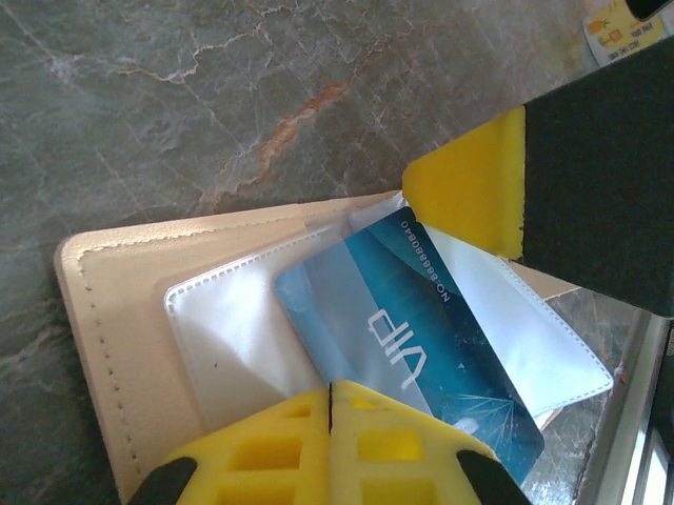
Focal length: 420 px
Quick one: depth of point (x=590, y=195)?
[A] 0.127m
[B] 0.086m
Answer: B
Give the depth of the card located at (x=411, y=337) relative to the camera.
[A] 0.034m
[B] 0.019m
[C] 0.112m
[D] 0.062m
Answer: C
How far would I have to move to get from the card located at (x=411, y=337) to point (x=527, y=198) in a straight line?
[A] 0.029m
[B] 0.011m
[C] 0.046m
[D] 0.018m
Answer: C
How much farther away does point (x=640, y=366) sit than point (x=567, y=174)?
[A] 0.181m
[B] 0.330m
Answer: A
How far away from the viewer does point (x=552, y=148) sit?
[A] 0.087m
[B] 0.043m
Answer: A
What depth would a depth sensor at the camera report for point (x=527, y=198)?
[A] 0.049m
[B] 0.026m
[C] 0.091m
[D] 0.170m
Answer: C
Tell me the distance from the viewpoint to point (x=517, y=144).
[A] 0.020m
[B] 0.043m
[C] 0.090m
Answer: C
